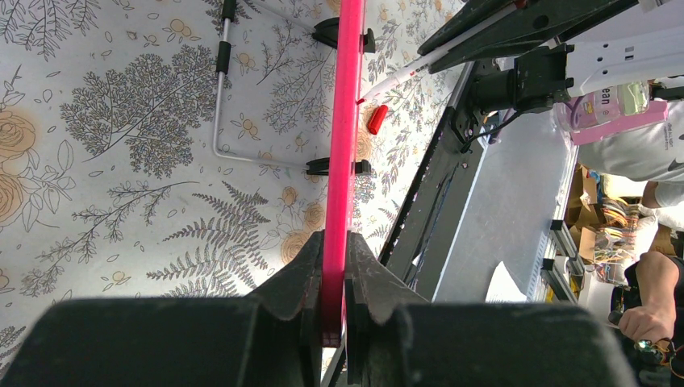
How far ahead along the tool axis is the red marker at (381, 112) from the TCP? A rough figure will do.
Roughly 28 cm.
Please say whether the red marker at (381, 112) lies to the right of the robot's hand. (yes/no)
Yes
